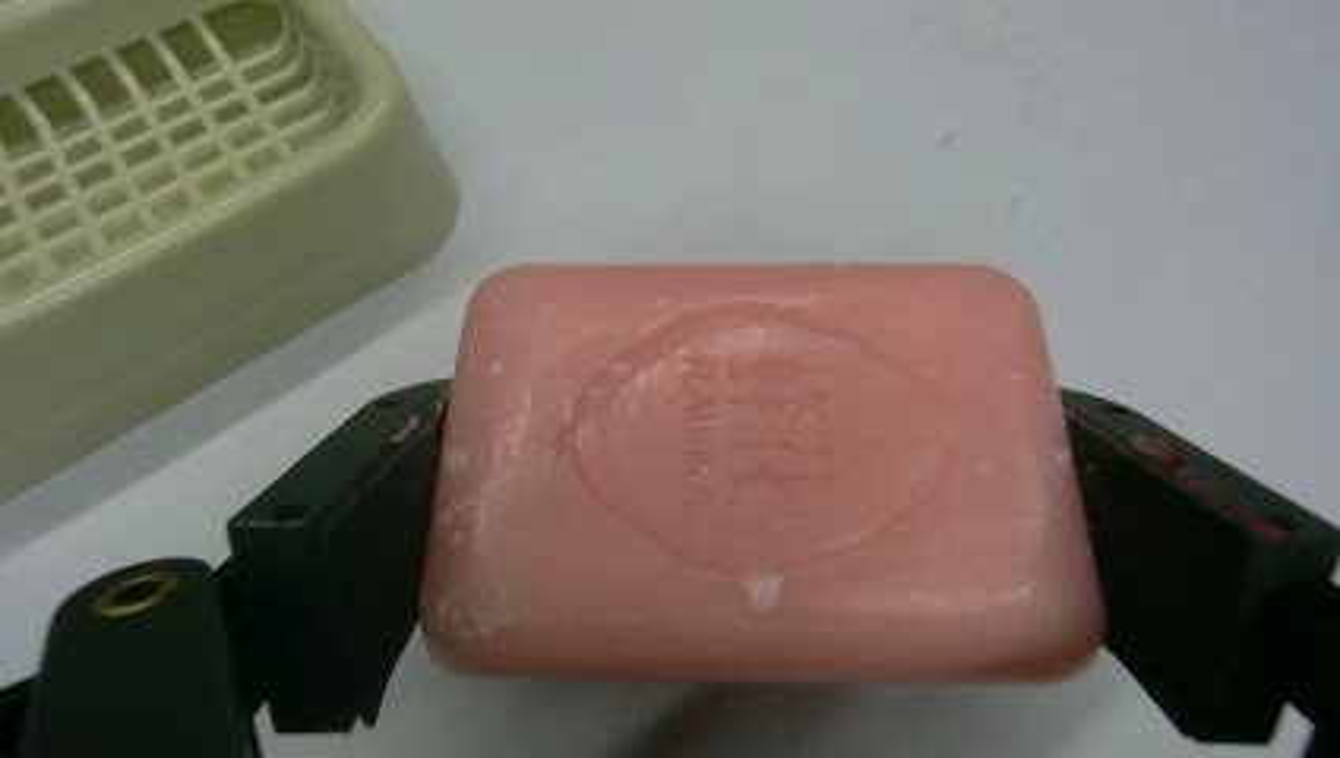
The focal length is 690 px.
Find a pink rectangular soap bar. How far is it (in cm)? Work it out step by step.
Pixel: (760, 494)
Opposite edges: (440, 473), (1072, 473)
Span in the image = 1072 − 440 = 632 px
Actual span ≈ 6.9 cm
Depth = focal length × actual span / span in the image = 690 × 6.9 / 632 = 7.5 cm
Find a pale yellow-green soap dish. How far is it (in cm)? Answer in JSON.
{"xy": [165, 254], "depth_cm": 11.4}
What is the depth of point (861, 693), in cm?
11.3
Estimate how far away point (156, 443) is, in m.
0.133
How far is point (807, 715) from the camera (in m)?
0.111
